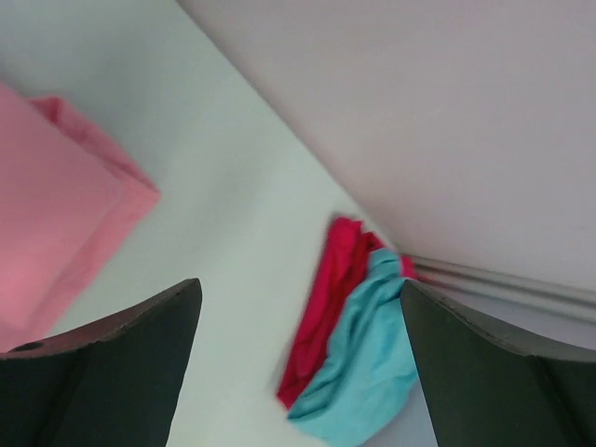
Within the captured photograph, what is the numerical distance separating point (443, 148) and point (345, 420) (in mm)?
273

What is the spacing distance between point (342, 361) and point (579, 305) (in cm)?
26.5

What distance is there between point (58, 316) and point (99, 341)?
176mm

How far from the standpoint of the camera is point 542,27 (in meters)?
0.156

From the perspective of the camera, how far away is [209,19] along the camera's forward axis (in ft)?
0.849

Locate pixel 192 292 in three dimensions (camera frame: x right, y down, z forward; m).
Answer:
(-0.040, 0.024, 0.132)

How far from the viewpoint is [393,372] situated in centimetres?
39.2

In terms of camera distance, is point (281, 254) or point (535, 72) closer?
point (535, 72)

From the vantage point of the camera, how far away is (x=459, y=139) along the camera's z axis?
9.78 inches

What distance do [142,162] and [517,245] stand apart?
336 millimetres

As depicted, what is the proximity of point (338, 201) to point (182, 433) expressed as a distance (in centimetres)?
26.2

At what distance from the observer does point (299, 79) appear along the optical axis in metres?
0.278

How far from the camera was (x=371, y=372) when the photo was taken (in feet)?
1.172

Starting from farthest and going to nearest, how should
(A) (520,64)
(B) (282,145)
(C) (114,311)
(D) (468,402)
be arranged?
(B) (282,145) > (C) (114,311) > (A) (520,64) > (D) (468,402)

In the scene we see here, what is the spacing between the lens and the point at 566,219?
0.274 metres

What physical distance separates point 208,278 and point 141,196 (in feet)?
0.297

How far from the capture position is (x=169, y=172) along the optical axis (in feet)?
0.849

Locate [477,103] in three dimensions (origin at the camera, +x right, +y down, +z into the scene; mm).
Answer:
(103, -72, 213)

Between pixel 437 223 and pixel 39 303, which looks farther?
pixel 437 223

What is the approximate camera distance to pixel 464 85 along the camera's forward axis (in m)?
0.204

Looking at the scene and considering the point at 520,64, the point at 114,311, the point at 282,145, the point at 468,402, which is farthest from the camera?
the point at 282,145

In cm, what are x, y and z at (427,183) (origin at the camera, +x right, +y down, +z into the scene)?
(11.2, -3.8, 32.4)

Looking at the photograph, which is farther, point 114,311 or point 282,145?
point 282,145
